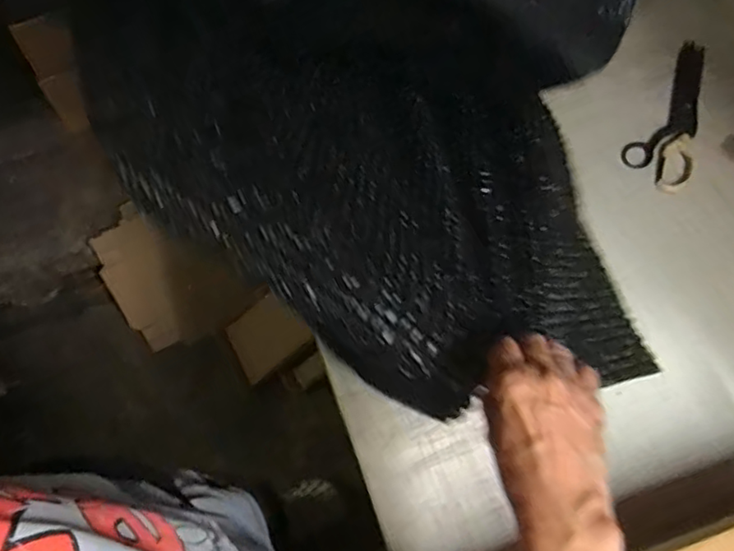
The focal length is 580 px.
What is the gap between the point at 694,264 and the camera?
24.14 inches

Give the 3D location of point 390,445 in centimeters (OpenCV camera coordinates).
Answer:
(2.2, 16.1, 55.0)

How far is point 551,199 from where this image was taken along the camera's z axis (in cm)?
56.5

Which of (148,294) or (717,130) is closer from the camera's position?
(717,130)

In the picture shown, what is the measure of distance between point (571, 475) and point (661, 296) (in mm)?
351

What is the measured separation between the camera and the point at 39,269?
132.1 centimetres

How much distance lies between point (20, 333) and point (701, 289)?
1.372 m

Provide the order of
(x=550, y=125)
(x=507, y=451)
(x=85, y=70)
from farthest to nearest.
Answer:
(x=550, y=125) → (x=85, y=70) → (x=507, y=451)

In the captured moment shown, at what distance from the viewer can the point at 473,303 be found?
1.462 feet

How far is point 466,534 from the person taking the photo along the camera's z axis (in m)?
0.514

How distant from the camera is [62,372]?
4.431ft

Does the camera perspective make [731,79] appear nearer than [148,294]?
Yes

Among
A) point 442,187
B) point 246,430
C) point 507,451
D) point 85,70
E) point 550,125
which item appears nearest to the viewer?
point 507,451

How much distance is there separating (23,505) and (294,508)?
1047mm

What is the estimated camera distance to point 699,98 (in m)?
0.688

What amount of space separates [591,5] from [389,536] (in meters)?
0.500

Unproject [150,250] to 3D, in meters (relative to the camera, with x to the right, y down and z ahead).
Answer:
(-0.484, -0.056, 1.299)

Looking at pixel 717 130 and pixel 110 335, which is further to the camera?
pixel 110 335

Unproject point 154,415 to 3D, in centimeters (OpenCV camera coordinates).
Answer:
(-48.8, 32.2, 133.5)

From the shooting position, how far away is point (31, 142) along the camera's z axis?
56.30 inches

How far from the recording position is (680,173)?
0.656m

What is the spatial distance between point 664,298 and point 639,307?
0.030m

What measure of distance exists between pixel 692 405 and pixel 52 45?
1164 mm
